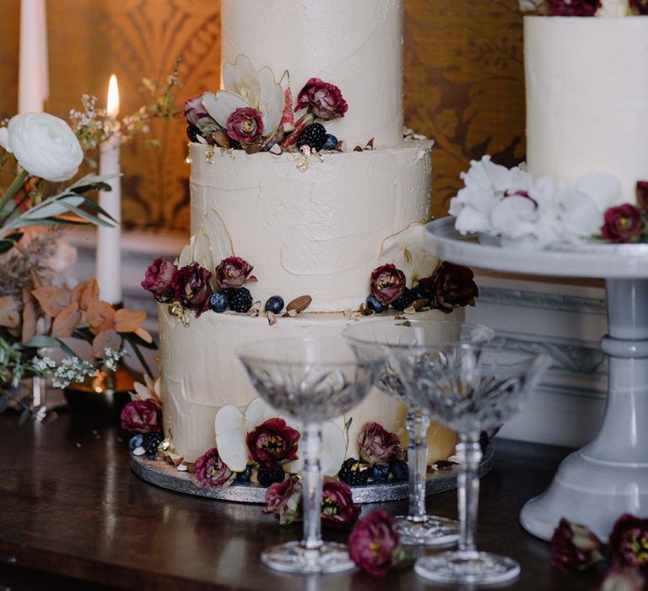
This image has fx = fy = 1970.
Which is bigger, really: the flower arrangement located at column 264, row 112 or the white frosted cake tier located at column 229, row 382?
the white frosted cake tier
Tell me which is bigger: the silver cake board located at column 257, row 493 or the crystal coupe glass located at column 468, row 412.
the silver cake board
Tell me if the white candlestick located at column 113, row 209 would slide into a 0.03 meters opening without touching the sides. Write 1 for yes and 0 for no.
1
